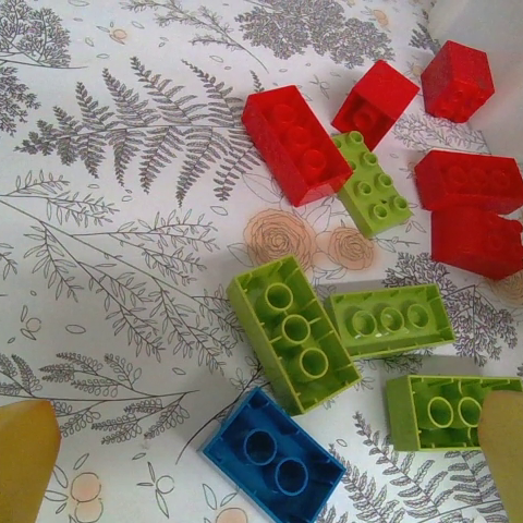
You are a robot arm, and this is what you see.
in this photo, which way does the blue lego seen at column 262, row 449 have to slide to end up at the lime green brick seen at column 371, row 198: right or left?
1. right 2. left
1
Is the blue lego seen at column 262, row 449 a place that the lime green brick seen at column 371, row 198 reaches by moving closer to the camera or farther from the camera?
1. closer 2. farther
1
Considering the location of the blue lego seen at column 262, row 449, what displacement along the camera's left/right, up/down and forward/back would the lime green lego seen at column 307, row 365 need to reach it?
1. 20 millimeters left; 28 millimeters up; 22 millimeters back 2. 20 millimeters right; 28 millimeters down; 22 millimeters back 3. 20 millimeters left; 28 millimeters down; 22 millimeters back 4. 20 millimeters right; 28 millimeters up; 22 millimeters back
3
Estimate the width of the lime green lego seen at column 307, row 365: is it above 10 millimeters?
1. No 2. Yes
2
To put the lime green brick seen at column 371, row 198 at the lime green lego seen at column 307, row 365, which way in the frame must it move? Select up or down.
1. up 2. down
2
